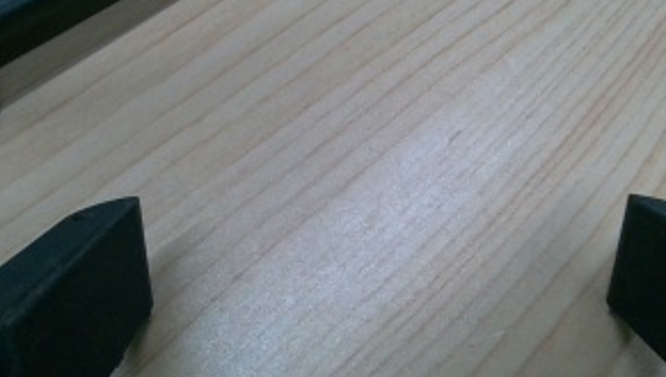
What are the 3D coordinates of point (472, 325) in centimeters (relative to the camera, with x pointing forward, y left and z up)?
(4.2, -1.2, -1.2)

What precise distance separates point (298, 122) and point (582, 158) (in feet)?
0.093

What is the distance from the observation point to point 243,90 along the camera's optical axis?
2.05 inches

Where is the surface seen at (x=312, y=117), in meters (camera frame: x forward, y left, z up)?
(0.051, 0.002, 0.007)

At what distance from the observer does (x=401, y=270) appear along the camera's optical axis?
0.044m

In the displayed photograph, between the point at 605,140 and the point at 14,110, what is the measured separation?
0.060 meters

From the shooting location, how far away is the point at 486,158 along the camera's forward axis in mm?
49

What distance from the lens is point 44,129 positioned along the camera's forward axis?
0.050m

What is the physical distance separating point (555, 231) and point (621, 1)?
0.104 ft

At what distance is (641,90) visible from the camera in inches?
2.07

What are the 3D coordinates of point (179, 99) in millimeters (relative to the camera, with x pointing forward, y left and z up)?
(51, 16, 9)

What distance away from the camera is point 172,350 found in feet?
0.131

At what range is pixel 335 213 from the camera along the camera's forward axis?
46 mm

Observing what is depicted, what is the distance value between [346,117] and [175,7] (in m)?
0.025

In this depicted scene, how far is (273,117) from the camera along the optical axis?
0.051 m

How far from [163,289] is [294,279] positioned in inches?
0.44

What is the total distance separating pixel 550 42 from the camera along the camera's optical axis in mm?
55
